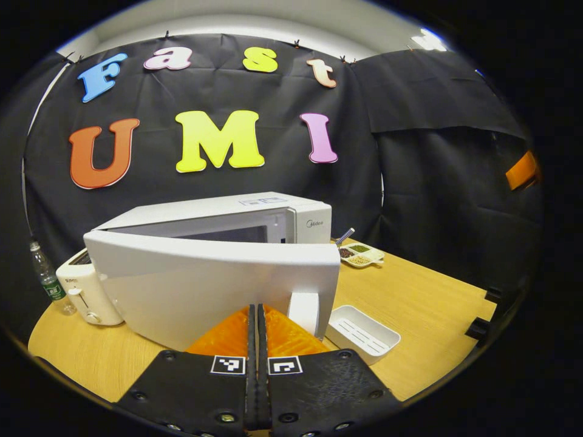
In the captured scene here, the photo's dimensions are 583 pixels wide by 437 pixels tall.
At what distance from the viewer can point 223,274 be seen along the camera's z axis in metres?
0.133

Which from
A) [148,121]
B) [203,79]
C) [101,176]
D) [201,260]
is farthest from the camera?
[203,79]

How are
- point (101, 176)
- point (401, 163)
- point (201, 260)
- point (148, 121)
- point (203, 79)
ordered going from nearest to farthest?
point (201, 260) → point (101, 176) → point (148, 121) → point (203, 79) → point (401, 163)

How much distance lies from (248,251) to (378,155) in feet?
3.622

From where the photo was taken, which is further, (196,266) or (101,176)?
(101,176)

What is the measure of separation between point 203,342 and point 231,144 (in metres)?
0.752

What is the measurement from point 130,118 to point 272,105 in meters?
0.613

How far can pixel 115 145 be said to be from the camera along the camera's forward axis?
16.45 inches

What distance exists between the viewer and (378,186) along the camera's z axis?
102.6 cm

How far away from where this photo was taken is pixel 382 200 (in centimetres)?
104.3

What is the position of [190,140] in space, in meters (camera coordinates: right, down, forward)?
(-0.358, -0.333, 0.590)

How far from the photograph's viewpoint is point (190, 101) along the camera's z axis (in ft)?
1.819

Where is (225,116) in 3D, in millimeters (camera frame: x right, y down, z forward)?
(-247, -471, 649)

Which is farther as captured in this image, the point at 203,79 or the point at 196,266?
the point at 203,79

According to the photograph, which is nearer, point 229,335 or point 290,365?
point 290,365

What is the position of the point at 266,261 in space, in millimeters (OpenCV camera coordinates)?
(-17, 34, 130)

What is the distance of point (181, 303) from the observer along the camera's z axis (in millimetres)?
146

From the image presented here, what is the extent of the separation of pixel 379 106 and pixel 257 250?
113.3 centimetres

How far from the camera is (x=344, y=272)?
0.514m

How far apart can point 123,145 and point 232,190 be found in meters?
0.471

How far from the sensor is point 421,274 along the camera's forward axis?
0.464 meters

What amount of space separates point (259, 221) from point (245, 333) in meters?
0.208

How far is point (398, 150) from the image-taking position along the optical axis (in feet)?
2.834
